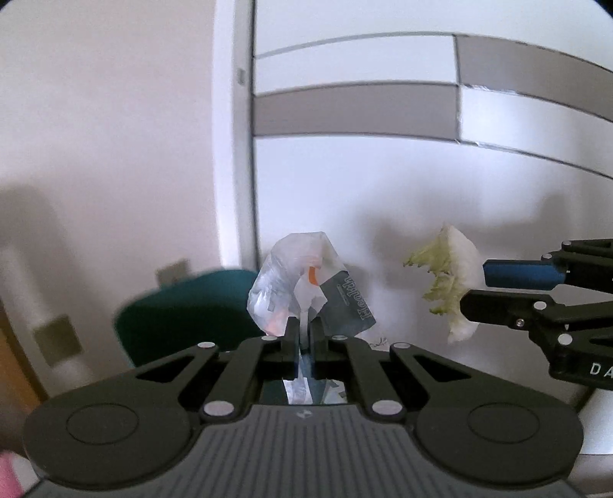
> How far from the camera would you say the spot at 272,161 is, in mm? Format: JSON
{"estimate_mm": 564}
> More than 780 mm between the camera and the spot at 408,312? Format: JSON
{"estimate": false}
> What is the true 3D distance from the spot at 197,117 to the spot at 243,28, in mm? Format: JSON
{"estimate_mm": 236}
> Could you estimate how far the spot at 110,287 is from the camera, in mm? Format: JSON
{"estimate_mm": 436}
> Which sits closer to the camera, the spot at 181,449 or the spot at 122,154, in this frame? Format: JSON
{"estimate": "spot at 181,449"}
